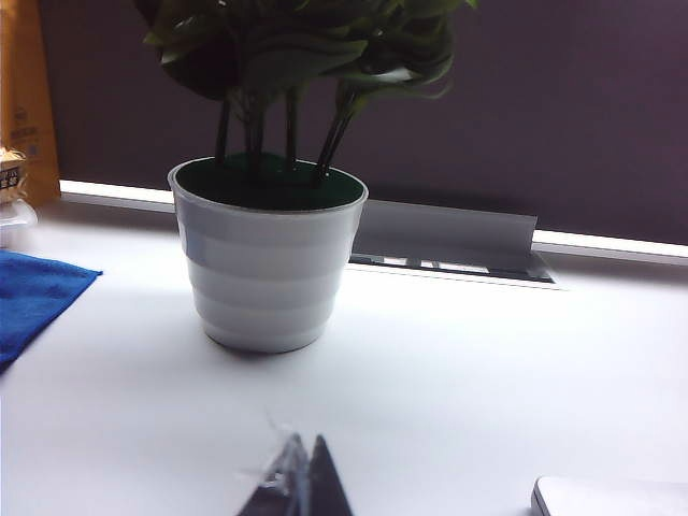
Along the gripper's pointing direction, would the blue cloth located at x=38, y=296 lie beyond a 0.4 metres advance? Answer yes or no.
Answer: no
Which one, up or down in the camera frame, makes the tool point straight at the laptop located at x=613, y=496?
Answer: down
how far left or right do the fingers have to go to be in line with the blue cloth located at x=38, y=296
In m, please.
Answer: left by 0.281 metres
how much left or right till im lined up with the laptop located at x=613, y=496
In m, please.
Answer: right by 0.161 metres
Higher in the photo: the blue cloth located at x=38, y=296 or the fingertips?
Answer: the blue cloth located at x=38, y=296
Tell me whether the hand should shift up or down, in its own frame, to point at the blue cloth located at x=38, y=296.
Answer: down
